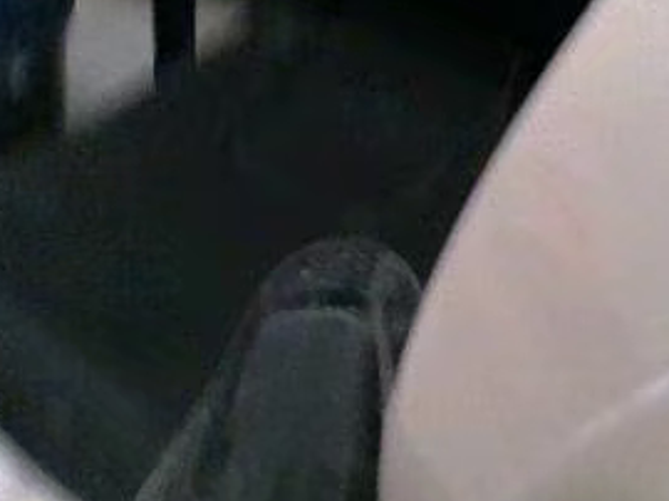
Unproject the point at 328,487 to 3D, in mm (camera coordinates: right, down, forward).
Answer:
(0, 13, 56)

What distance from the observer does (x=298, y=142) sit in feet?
2.869

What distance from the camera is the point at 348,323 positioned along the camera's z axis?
67 mm

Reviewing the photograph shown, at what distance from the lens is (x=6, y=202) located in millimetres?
808

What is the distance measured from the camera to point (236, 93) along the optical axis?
0.917 meters

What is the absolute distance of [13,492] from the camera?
2.960 ft

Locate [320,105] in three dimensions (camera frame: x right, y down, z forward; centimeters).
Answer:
(-1.1, -13.0, 90.8)

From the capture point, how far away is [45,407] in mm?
759

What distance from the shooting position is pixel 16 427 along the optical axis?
855 millimetres

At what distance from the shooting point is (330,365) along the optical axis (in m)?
0.064

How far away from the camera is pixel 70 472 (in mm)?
812

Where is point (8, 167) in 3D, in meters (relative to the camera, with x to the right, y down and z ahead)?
(-0.267, -0.068, 0.829)
